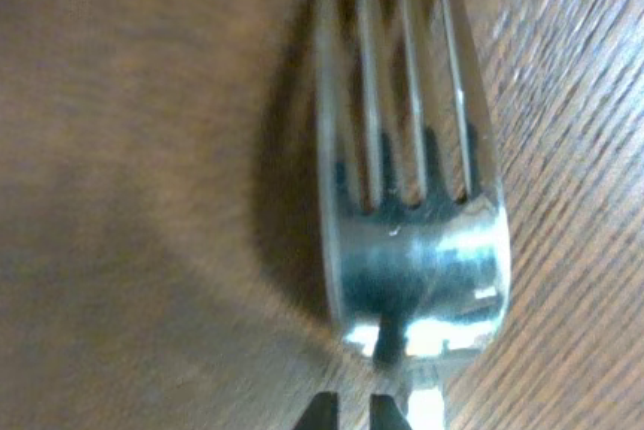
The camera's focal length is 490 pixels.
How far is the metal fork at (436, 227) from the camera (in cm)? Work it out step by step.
Actual span ~ 2.8 cm
Opposite edges: (322, 237), (506, 222)
Span in pixels = sqrt((506 - 322)**2 + (237 - 222)**2) = 185 px
Distance = focal length * actual span / span in pixels = 490 * 2.8 / 185 = 7.4 cm
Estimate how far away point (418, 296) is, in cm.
7.6
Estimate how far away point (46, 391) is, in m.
0.102
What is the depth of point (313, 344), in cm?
9.7
